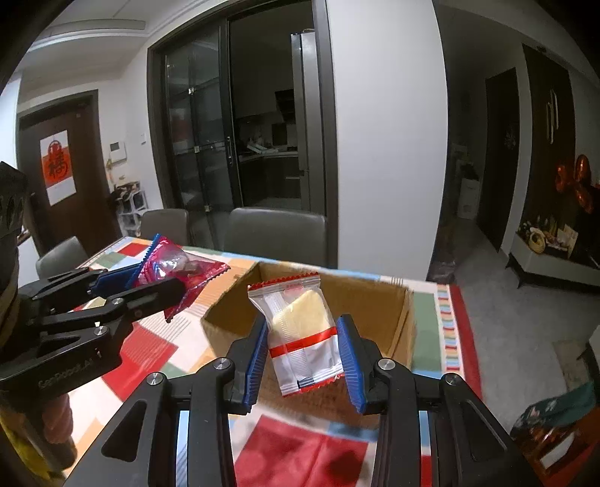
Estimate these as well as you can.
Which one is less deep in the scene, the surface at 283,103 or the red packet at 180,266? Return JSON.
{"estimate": "red packet at 180,266"}
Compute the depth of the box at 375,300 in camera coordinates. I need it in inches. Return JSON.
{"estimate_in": 12.1}
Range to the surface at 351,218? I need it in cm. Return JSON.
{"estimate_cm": 131.6}
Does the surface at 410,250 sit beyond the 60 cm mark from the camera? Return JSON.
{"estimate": true}
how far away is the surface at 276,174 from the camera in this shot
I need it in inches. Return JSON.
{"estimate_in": 132.4}
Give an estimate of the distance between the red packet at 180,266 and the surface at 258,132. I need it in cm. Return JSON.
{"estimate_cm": 401.5}
